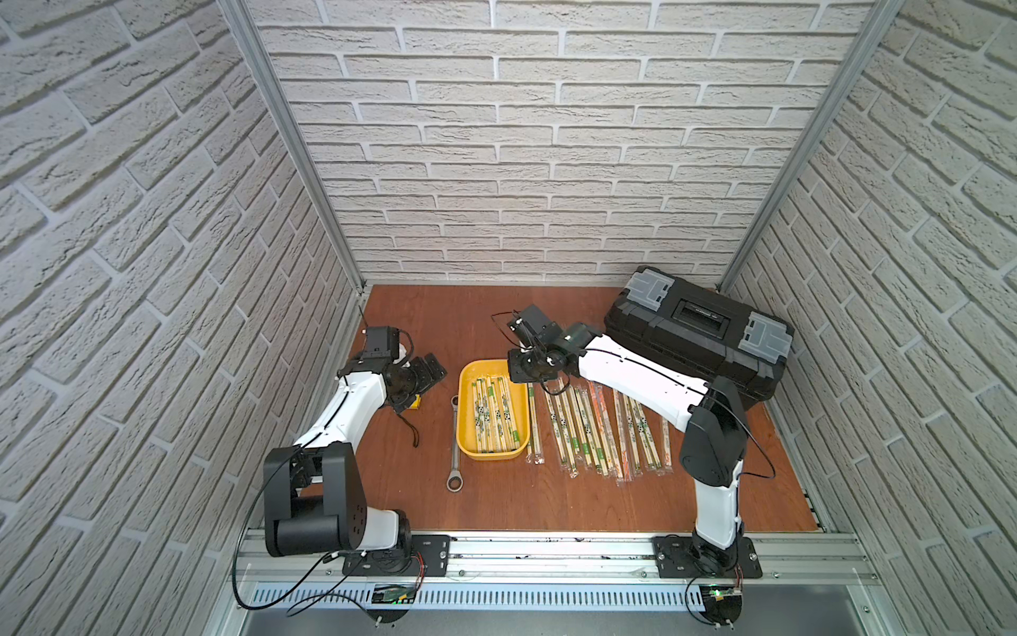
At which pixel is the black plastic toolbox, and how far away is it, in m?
(705, 330), 0.898 m
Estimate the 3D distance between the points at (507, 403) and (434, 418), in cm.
18.4
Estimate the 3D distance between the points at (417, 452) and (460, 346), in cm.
31.5
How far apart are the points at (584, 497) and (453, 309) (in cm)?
64.0
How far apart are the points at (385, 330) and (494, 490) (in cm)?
42.1
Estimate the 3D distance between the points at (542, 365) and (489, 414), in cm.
31.4
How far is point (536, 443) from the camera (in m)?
0.90
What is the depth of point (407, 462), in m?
0.88
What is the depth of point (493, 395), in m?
0.97
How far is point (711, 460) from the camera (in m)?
0.49
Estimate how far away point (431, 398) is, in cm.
97.9
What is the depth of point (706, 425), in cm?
47.3
